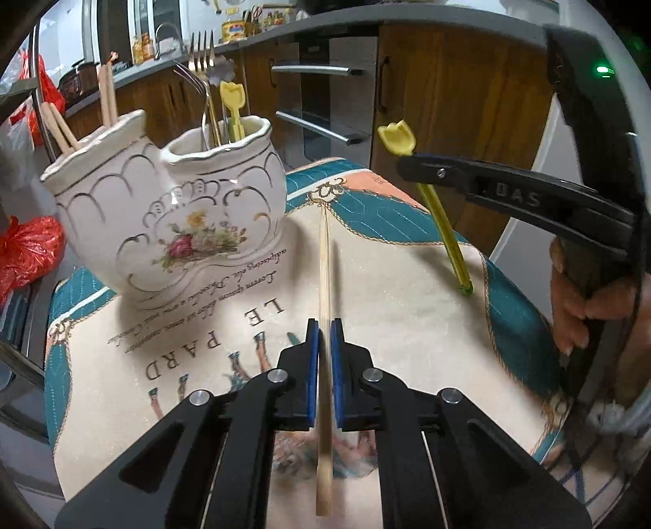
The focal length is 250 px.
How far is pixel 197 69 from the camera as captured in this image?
5.68 inches

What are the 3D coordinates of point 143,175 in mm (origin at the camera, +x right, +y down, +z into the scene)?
(-103, -52, 111)

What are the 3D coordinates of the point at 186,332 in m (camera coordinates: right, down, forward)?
(-0.095, 0.046, 0.153)

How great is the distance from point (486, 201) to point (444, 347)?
0.099 meters

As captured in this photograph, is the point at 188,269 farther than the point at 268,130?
Yes

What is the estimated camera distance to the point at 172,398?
0.394 ft

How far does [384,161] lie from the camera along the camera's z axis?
2.021ft

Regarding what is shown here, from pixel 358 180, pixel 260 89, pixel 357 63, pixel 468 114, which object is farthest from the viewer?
pixel 260 89

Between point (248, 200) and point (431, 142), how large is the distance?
479 millimetres

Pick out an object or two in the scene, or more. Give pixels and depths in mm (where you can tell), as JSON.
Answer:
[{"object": "white two-pocket ceramic holder", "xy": [171, 207], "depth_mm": 130}, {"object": "wooden chopstick", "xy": [323, 285]}, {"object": "cloth", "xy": [228, 309], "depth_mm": 166}, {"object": "yellow spoon", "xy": [232, 106], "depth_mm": 157}]

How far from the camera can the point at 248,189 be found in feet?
0.479

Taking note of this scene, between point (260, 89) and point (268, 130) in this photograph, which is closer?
point (268, 130)

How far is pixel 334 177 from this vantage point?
0.894 ft

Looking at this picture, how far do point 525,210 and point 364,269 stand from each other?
0.430ft

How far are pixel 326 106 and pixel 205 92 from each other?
670 mm

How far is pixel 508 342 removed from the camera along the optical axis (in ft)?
0.457

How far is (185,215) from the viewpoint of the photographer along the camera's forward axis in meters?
0.138

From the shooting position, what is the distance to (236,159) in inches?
5.23
